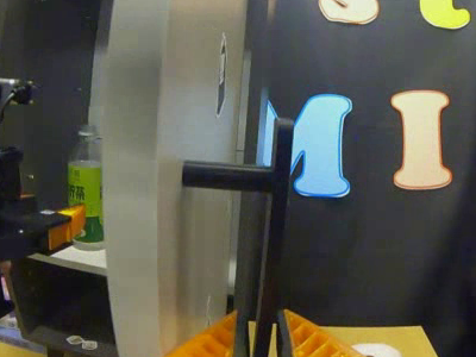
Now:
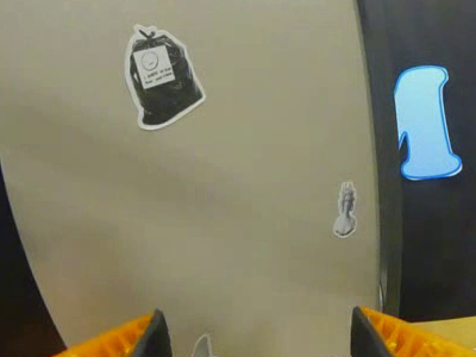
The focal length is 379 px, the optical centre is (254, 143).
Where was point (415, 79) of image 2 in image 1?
[321, 105]
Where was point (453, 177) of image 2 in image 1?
[340, 199]
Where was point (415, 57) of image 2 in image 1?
[326, 85]
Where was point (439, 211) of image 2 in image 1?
[321, 227]
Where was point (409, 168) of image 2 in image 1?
[301, 184]
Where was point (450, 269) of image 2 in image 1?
[325, 281]
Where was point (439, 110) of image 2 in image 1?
[338, 136]
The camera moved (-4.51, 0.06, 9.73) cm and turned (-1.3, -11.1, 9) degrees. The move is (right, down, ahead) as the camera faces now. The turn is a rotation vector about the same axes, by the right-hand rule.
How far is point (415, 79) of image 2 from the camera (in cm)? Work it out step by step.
Match in image 1: (321, 105)
Lens distortion: too large to triangulate
Depth by eye ≈ 85.3 cm
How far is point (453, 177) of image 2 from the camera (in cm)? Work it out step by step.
Match in image 1: (340, 199)
Lens distortion: too large to triangulate
Depth by eye ≈ 78.4 cm
